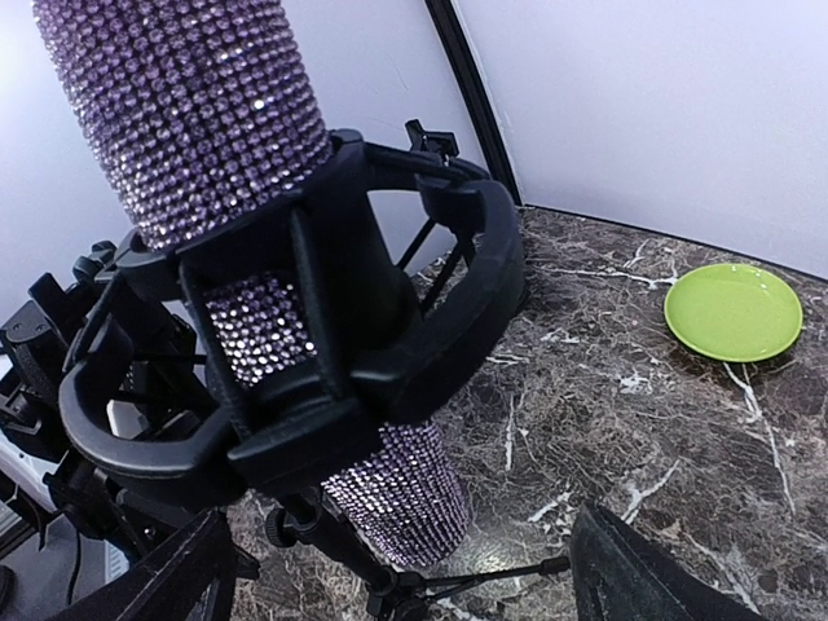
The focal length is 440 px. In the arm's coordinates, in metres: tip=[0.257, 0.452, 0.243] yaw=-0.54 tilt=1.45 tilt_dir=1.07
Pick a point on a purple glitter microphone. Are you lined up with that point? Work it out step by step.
Purple glitter microphone: at (190, 96)
Spot straight below the gripper: (404, 536)
Error right in the picture ≈ 0.003 m
Error up in the picture ≈ 0.010 m
Picture right, in the arm's axes = (cos(yaw), sin(yaw)) = (cos(-0.54), sin(-0.54)) = (0.858, -0.514)
Picture up, in the arm's axes = (-sin(yaw), cos(yaw)) = (0.514, 0.858)
Move = error right × picture right + error up × picture up = 0.003 × (0.858, -0.514) + 0.010 × (0.514, 0.858) = (0.008, 0.007) m
Goal = tip + move = (0.257, 0.452) + (0.008, 0.007) = (0.265, 0.459) m
Length of the move = √(0.008² + 0.007²) = 0.011 m
Lined up (within 0.02 m)? 0.011 < 0.02, so yes
